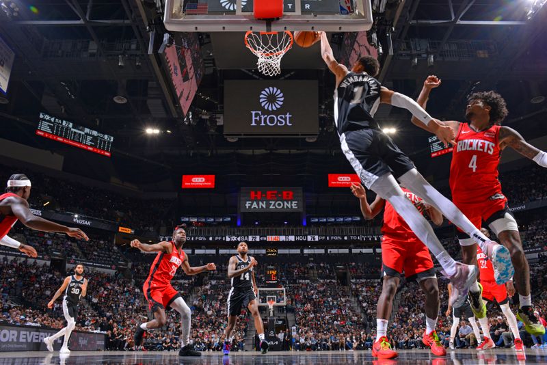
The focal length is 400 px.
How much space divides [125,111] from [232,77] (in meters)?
7.09

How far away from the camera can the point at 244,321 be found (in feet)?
76.6

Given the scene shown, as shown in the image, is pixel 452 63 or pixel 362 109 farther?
pixel 452 63

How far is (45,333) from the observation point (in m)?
12.5

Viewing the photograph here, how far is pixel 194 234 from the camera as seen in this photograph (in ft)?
111

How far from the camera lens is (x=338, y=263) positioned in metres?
34.6

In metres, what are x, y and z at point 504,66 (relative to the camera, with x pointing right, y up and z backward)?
(9.59, 4.81, -16.66)

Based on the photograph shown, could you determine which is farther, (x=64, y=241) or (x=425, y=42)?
(x=64, y=241)

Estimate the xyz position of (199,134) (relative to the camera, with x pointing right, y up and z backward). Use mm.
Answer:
(-5128, 3285, -27719)

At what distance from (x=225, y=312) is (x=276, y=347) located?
7.51m

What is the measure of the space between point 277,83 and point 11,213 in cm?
1365

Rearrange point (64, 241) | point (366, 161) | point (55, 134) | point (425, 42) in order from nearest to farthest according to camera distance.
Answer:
point (366, 161), point (425, 42), point (55, 134), point (64, 241)

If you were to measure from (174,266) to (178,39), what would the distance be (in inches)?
318

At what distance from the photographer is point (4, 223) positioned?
4418 mm

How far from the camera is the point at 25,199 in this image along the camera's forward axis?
15.2 ft

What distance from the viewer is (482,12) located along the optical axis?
55.6ft

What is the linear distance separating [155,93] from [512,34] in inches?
610

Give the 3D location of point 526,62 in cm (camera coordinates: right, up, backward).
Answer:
(1100, 522, -1745)

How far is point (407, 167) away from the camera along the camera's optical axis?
3621 mm

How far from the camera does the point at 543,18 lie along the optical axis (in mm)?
13531

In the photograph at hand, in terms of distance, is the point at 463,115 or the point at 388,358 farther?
the point at 463,115

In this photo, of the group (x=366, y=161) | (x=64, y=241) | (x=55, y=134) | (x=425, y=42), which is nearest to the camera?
(x=366, y=161)

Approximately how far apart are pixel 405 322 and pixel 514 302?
419 inches
